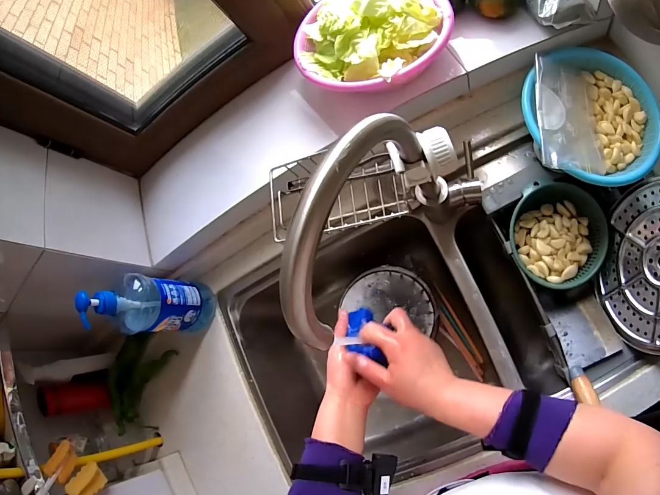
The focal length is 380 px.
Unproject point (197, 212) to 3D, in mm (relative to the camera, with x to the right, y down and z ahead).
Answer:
(-226, -61, 611)

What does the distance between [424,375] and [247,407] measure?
379 millimetres

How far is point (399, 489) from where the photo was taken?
486 mm

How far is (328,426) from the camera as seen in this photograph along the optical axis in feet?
1.367

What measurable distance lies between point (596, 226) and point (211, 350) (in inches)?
28.13

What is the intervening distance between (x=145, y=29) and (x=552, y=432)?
6.693 feet

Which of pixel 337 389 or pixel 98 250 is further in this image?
pixel 98 250

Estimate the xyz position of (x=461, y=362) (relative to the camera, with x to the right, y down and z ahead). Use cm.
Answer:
(25.9, 22.9, 69.0)

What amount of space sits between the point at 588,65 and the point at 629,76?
71 millimetres

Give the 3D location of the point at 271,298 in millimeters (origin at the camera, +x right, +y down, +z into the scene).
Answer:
(-121, 103, 764)

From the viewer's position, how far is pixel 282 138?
573 millimetres

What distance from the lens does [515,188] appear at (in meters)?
0.532

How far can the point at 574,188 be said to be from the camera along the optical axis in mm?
495

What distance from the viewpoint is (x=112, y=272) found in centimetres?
78.8

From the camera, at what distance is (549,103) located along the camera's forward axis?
1.434 ft

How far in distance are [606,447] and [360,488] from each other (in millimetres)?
275

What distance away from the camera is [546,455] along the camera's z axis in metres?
0.277

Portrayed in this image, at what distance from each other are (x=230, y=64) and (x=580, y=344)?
2.320 feet

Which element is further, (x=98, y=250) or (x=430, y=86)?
(x=98, y=250)

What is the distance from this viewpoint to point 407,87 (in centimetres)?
49.1
